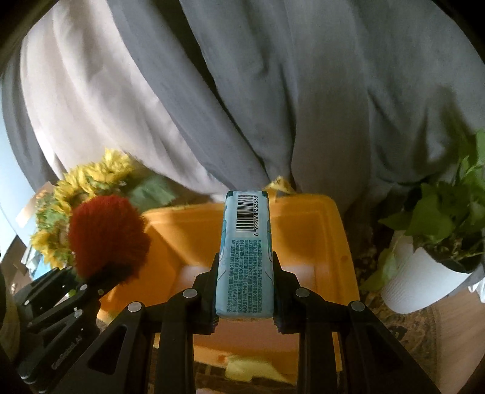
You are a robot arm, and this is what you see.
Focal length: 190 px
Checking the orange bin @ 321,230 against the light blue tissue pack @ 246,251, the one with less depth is the light blue tissue pack.
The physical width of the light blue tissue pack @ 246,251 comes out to 2.5 cm.
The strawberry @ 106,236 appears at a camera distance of 10.6 cm.
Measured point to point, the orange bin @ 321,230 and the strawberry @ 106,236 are 21.5 cm apart.
